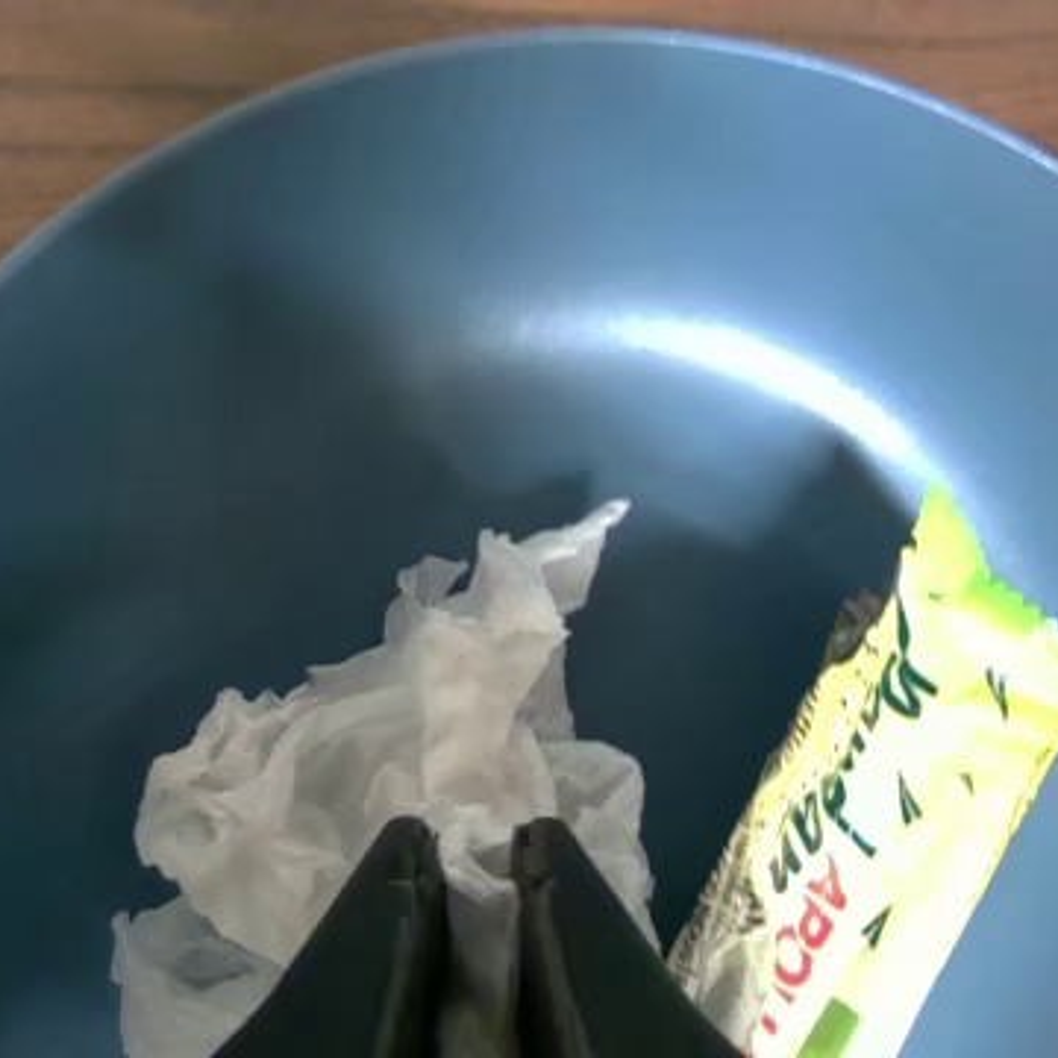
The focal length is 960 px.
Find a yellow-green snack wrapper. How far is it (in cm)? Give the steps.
Pixel: (938, 718)
Edge pixels: (789, 738), (995, 862)
Span in the image = √((995 − 789)² + (862 − 738)²) = 240 px
Physical span ≈ 3.2 cm
Depth = focal length × physical span / span in the image = 960 × 3.2 / 240 = 12.8 cm
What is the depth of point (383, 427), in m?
0.145
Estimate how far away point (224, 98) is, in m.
0.167
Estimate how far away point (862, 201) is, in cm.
13.4
